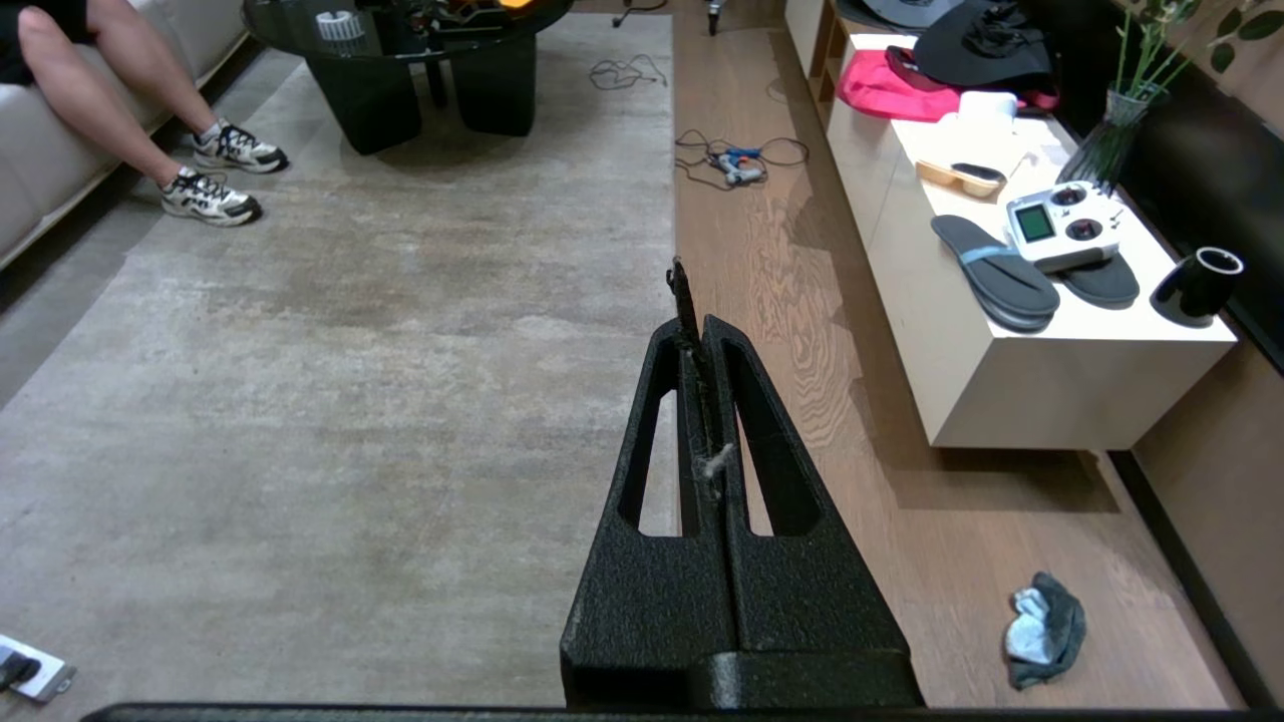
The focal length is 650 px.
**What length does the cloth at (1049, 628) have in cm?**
about 17.5 centimetres

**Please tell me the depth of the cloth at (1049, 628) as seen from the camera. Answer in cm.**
about 105.5 centimetres

